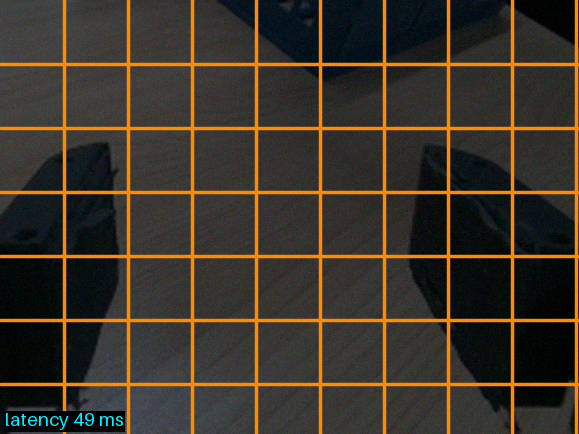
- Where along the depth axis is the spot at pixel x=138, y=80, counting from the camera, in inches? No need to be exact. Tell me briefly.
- Roughly 12 in from the viewpoint.
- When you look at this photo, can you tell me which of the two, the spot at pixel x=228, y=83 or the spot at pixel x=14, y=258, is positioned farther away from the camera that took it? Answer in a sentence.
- The farther one is the spot at pixel x=228, y=83.
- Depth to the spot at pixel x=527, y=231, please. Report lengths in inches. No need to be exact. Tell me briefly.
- 3 in from the camera.
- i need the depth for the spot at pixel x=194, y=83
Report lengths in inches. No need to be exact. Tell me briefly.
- Somewhere near 12 in.
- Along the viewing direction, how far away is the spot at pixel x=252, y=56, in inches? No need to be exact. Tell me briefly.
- Estimated at 14 in.
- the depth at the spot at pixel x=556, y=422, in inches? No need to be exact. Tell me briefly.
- Around 9 in.
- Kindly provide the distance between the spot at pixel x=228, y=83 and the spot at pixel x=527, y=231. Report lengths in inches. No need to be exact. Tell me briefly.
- Estimated: 10 in.
